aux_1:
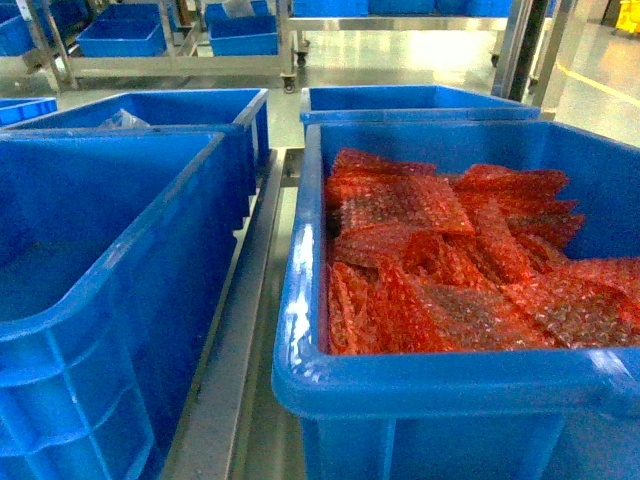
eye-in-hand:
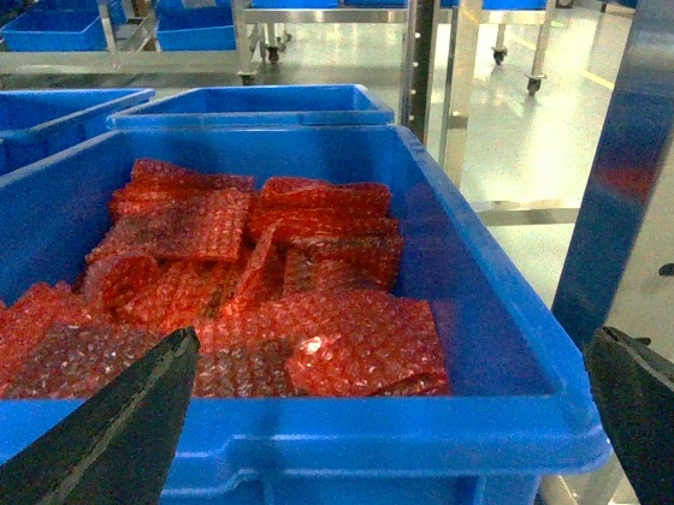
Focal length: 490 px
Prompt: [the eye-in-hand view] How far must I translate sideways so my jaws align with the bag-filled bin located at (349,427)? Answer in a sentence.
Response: Taken left-right from the claw, the bag-filled bin located at (349,427) is located 0.8 centimeters left.

